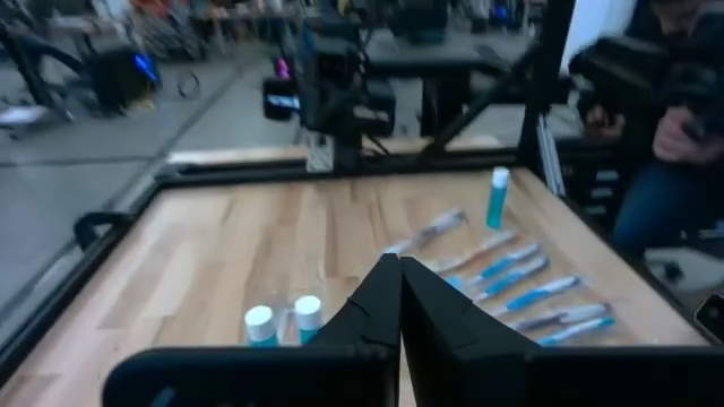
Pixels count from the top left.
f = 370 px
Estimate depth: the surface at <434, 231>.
56.5 cm
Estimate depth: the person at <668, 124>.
64.5 cm
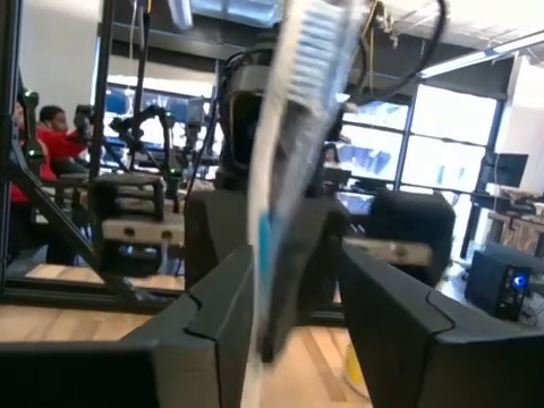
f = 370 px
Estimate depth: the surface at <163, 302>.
62.8 cm
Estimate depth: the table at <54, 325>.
54.4 cm
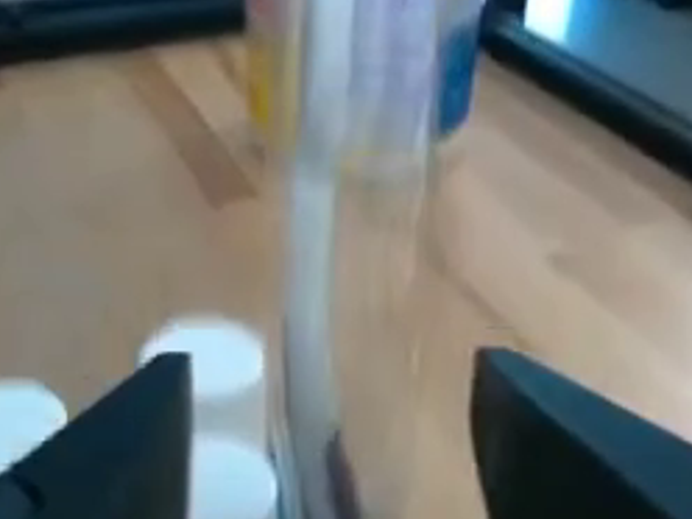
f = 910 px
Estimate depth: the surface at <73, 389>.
28.9 cm
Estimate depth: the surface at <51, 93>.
47.7 cm
